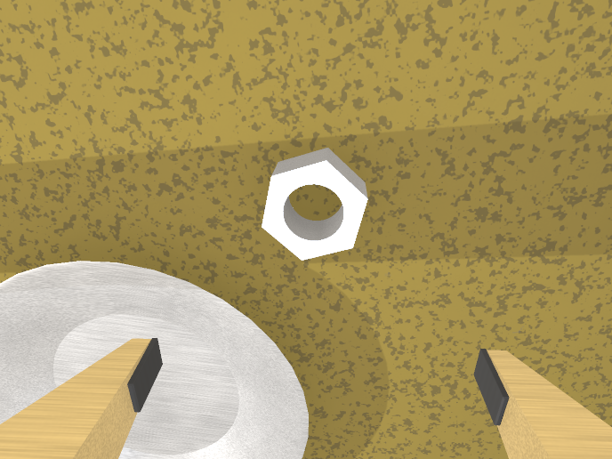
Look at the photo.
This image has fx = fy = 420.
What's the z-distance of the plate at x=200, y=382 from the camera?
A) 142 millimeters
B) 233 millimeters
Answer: B)
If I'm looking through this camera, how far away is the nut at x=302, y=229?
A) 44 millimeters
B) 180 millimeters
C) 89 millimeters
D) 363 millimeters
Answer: B)
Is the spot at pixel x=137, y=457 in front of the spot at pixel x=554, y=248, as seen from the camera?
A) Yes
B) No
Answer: B)
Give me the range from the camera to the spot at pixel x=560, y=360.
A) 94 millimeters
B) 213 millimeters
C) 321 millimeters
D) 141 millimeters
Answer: B)
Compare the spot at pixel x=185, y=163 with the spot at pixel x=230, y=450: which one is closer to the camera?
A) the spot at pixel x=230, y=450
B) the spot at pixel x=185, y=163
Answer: B)
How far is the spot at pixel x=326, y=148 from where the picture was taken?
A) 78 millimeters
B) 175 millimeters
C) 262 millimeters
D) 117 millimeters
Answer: B)
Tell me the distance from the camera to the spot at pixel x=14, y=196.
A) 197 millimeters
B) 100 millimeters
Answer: A)
